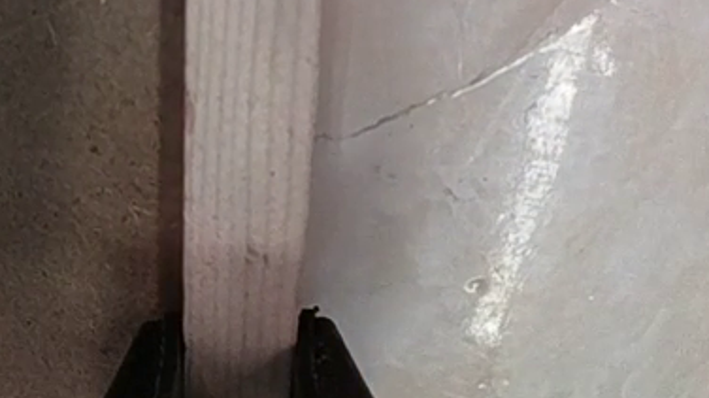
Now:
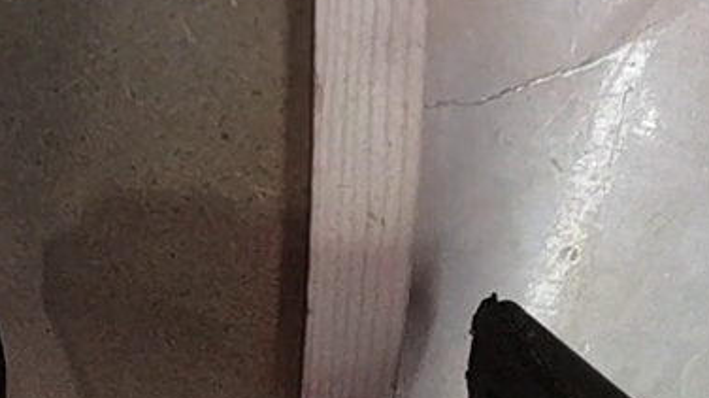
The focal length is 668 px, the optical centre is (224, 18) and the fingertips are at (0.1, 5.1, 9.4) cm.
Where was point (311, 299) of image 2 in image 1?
[187, 334]
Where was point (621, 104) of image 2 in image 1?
[523, 122]
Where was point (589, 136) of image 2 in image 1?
[488, 161]
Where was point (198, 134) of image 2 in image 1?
[65, 146]
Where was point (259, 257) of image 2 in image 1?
[136, 281]
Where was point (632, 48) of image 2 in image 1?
[532, 58]
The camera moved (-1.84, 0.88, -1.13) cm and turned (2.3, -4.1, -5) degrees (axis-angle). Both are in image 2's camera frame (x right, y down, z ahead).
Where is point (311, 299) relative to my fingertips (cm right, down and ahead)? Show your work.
Match in image 1: (187, 334)
Lens distortion: too large to triangulate
Depth by eye ≈ 10.9 cm
Right of the camera ≈ 1.5 cm
Down from the camera ≈ 4.9 cm
Offset = (right, down, depth) - fingertips = (1.5, 4.9, 10.9) - (0.1, 5.1, 9.4) = (1.4, -0.2, 1.5) cm
If I closed now, would that point be between the fingertips? maybe
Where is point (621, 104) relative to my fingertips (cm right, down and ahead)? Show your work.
Match in image 1: (523, 122)
Lens distortion: large, but it mostly cancels out here
Without the rotation = (523, 122) rotated by (-2.3, 4.1, 5) degrees = (573, 183)
Disparity in y = 183 - 104 = 79 px
Pixels from centre = 183 - 18 = 165 px
Depth = (focal length · move down - pixels from centre · move ahead) / disparity = (668 · 0.88 - 165 · (-1.13)) / 79 = (587.84 - (-186.45)) / 79 = 774.29 / 79 = 9.8 cm
Right of the camera ≈ 6.7 cm
Down from the camera ≈ 1.5 cm
Offset = (right, down, depth) - fingertips = (6.7, 1.5, 9.8) - (0.1, 5.1, 9.4) = (6.6, -3.6, 0.4) cm
If I closed now, would that point be between the fingertips? no
